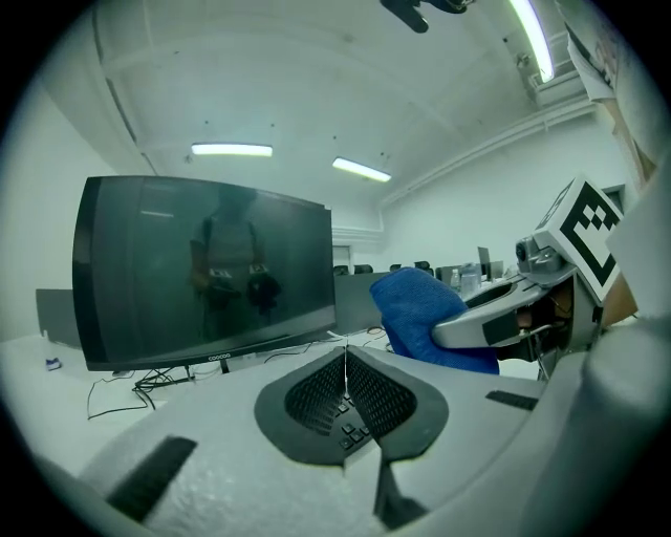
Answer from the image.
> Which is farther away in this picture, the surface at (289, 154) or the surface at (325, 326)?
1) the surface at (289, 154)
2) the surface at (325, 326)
1) the surface at (289, 154)
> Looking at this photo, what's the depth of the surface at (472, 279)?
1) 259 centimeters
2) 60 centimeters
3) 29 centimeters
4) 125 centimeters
2) 60 centimeters
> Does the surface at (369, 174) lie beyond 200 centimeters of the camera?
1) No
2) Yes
2) Yes
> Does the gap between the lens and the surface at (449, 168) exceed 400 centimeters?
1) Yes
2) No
2) No
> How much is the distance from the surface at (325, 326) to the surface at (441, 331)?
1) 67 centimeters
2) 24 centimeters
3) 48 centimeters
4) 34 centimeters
4) 34 centimeters
